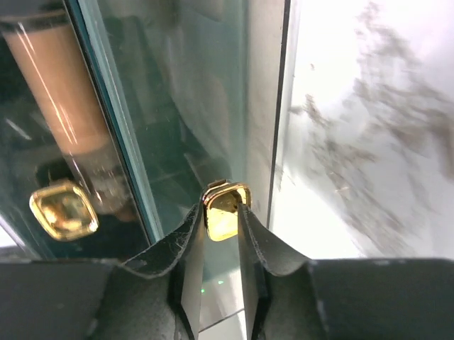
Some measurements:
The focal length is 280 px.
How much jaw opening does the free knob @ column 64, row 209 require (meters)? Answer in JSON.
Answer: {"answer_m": 0.027}
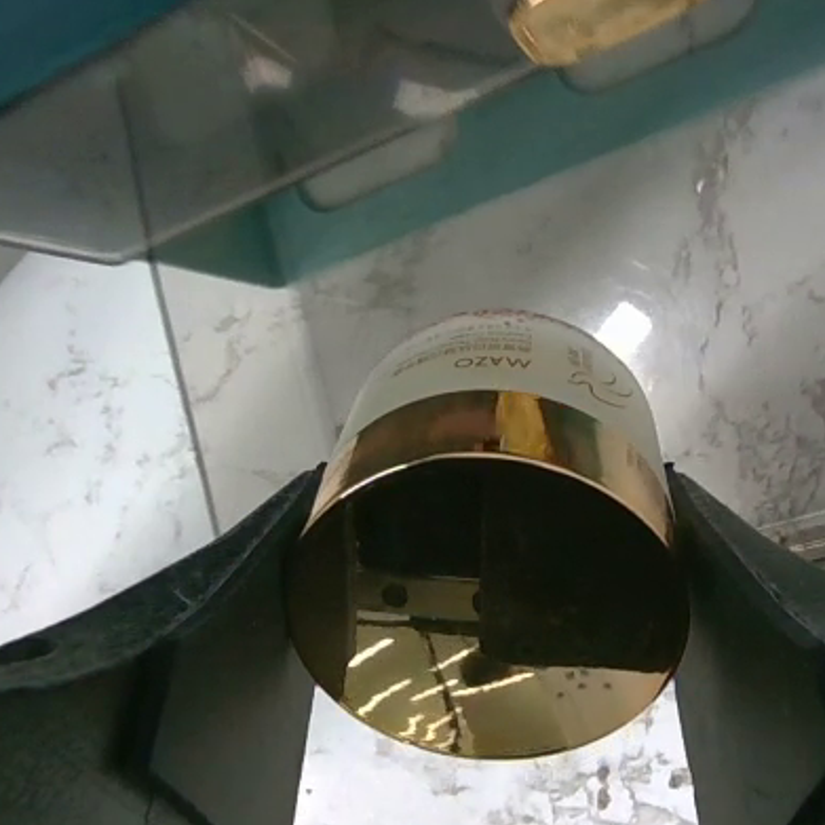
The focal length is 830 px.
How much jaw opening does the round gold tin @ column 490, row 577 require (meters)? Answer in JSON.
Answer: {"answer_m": 0.050}
